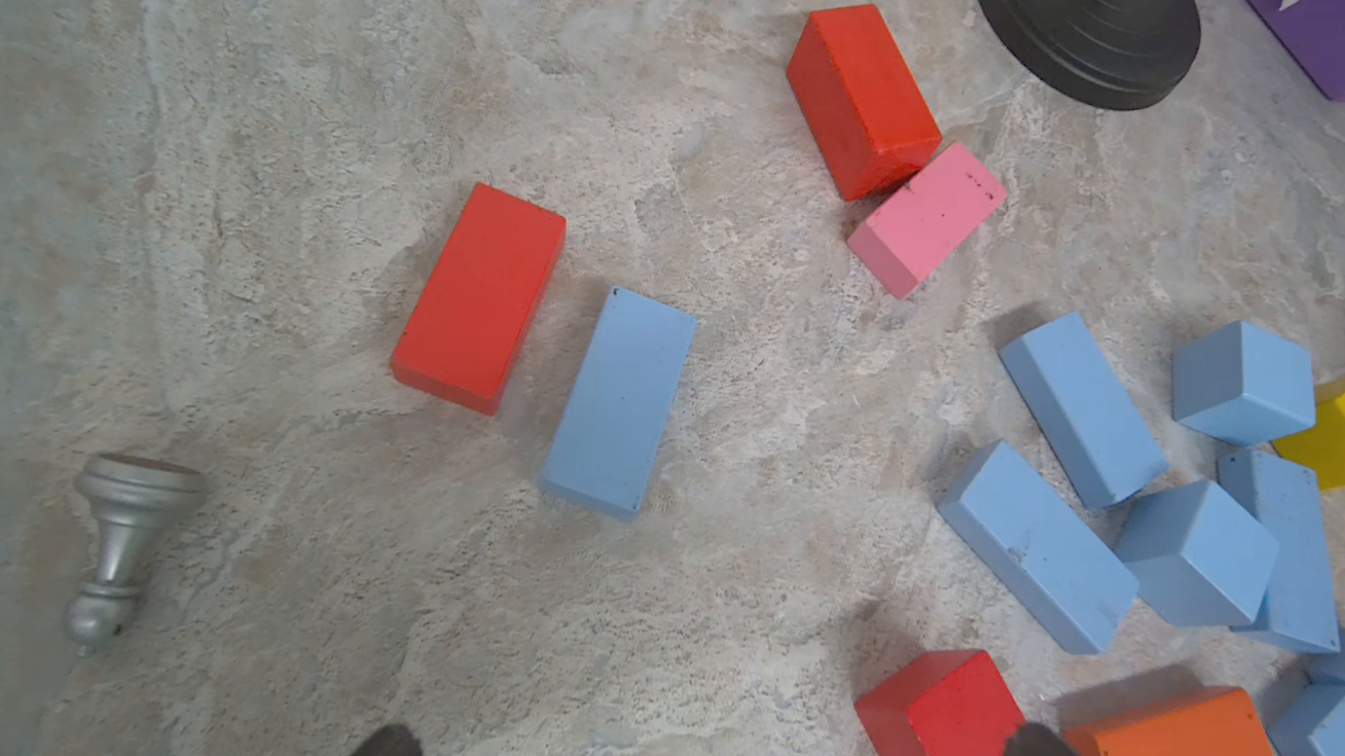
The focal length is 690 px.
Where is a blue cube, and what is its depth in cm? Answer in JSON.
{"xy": [1241, 396], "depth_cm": 23.1}
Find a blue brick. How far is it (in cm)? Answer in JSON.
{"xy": [596, 469], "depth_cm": 18.5}
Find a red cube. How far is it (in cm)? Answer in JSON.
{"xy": [940, 718], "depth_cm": 16.9}
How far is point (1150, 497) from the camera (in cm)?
22.9
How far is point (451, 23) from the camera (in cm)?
24.0
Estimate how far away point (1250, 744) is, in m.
0.201
